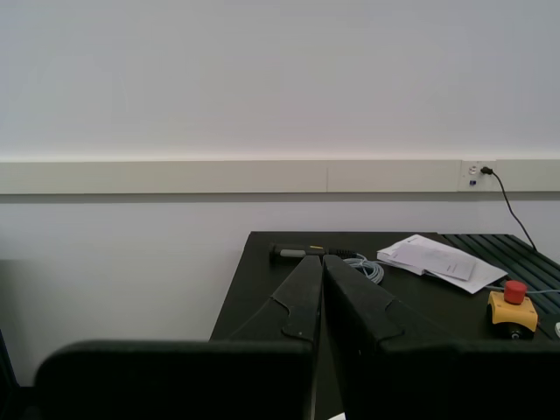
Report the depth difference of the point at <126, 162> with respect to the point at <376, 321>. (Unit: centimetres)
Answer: 101
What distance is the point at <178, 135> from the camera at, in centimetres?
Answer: 107
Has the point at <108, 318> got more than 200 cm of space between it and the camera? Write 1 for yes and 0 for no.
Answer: 0
